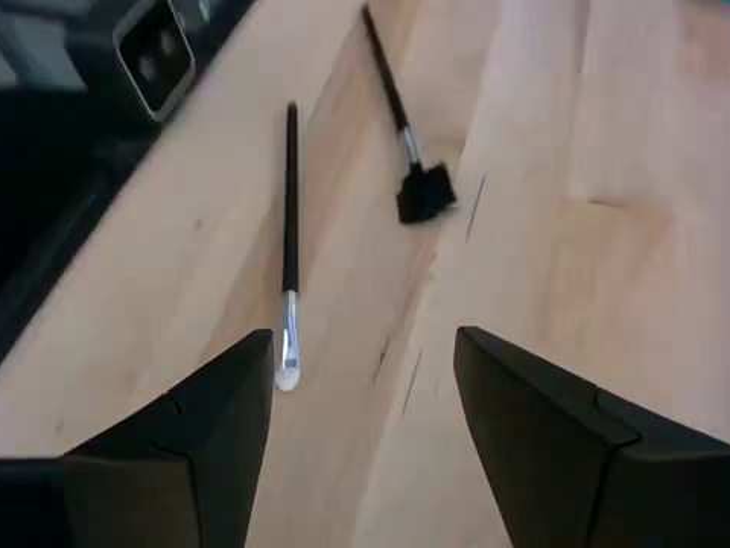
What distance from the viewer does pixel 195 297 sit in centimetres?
18.9

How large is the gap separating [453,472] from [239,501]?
98 millimetres

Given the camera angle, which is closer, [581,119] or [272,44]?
[581,119]

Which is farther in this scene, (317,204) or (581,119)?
(581,119)

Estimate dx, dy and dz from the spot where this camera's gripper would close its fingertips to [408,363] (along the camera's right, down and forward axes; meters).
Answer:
(0.012, 0.014, 0.068)

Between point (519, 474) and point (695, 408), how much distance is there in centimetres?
12.3

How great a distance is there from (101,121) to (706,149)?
0.900 feet

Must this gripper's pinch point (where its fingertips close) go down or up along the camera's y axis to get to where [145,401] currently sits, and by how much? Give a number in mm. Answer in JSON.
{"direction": "down", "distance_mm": 27}

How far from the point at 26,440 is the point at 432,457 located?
137 mm

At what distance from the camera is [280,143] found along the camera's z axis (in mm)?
230

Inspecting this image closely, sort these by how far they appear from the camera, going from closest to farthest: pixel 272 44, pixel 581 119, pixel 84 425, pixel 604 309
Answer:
pixel 84 425, pixel 604 309, pixel 581 119, pixel 272 44

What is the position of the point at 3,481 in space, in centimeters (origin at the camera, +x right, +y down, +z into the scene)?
(-2.5, 1.5, 3.3)

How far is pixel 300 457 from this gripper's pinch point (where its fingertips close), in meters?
0.070

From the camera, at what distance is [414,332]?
0.601 ft

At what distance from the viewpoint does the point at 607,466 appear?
61mm

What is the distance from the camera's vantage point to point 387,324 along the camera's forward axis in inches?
7.28

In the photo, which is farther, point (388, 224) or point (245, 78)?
point (245, 78)

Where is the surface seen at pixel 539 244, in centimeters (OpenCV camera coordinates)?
(6.9, -1.2, 20.3)

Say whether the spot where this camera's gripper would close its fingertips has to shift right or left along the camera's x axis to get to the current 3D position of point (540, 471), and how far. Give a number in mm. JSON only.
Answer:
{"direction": "right", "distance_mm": 23}

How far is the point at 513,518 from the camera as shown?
3.35 inches

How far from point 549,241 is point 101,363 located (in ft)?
0.586

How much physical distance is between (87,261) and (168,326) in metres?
0.049

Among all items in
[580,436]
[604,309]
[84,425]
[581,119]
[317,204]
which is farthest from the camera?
[581,119]

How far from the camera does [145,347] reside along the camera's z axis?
0.586 feet

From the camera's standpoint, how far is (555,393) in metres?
0.075

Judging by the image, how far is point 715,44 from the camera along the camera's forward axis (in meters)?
0.265

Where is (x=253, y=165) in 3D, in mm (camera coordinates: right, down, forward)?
(-51, -50, 223)
